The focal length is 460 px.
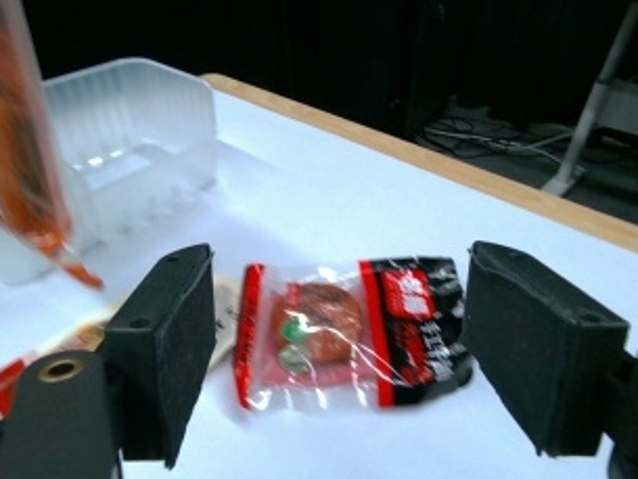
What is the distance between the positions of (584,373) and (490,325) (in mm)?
22

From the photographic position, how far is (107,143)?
47.2 centimetres

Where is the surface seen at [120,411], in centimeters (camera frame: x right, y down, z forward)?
(-2.9, 2.5, 6.4)

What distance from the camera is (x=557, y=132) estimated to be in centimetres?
204.6

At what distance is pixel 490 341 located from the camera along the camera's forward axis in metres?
0.09

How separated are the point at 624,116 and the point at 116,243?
5.431 ft

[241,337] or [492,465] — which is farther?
[241,337]

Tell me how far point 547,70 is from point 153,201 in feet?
6.69

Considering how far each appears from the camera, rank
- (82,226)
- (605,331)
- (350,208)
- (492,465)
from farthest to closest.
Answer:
1. (350,208)
2. (82,226)
3. (492,465)
4. (605,331)

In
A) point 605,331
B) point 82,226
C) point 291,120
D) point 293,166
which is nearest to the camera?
point 605,331

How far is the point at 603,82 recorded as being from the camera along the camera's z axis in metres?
1.45

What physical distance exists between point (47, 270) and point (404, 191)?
12.58 inches

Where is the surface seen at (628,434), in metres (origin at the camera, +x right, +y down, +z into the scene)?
(0.044, 0.027, 0.065)

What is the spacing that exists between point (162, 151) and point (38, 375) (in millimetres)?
471

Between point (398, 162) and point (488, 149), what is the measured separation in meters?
1.63

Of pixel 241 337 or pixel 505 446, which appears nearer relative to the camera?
pixel 505 446

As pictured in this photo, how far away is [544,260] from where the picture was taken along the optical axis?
369 mm

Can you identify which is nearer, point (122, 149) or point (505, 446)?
point (505, 446)

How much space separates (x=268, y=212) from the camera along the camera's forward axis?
413mm

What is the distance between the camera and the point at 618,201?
64.82 inches

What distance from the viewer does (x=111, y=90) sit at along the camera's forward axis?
1.496 ft

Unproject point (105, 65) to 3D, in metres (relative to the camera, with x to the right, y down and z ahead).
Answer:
(-0.214, -0.174, 0.446)

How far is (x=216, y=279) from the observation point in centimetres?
33.3
